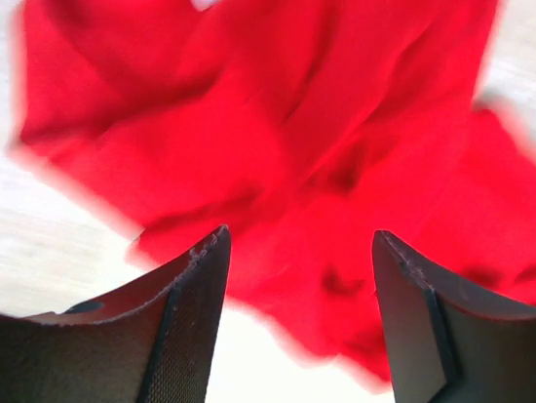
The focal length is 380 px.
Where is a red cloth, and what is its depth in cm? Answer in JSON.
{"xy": [299, 113], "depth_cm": 19.4}
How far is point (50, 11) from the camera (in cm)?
18.9
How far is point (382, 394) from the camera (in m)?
0.333
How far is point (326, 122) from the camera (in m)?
0.189
